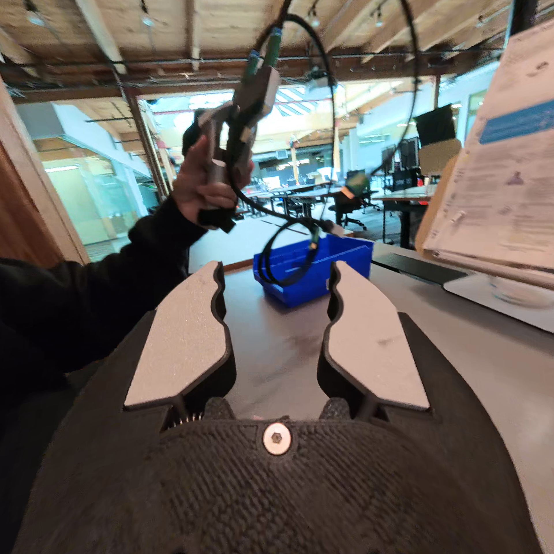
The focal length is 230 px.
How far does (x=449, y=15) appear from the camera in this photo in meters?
4.55

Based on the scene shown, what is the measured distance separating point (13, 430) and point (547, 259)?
2.275ft

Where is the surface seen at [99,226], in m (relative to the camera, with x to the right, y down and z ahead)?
(-3.683, -1.042, 4.836)

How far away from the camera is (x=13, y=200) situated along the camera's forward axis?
62.8cm

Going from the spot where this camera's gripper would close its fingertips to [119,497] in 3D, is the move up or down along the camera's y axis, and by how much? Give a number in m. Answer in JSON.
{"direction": "down", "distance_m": 0.048}

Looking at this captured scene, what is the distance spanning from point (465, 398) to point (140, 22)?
5.28 m

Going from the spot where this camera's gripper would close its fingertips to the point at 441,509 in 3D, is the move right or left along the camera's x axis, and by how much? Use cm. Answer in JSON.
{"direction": "right", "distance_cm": 2.9}

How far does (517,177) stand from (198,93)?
18.402 feet

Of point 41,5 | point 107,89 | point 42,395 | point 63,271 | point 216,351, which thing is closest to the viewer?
point 216,351

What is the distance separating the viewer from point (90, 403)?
0.06 metres

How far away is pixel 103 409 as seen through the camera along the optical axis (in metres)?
0.06

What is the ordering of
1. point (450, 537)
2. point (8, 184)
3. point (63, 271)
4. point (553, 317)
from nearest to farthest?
point (450, 537) → point (63, 271) → point (553, 317) → point (8, 184)

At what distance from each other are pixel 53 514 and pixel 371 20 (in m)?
6.55

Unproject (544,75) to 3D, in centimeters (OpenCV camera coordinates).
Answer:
(45.7, -34.4, 39.7)

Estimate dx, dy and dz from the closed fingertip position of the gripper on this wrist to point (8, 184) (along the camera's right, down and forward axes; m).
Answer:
(-0.710, -0.236, 0.470)

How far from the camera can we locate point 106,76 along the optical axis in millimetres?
3934

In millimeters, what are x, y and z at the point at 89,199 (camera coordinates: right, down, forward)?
(-3738, -1547, 4643)

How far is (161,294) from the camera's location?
0.39 m

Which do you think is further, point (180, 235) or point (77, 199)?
point (77, 199)

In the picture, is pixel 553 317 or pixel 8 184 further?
pixel 8 184

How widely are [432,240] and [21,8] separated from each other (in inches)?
203.12

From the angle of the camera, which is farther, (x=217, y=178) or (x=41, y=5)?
(x=41, y=5)

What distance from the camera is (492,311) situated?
1.462ft

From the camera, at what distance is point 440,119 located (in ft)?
5.33

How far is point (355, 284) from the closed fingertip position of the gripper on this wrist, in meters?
0.05

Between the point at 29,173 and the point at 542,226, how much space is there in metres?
1.18

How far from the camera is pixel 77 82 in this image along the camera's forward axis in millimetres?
3841
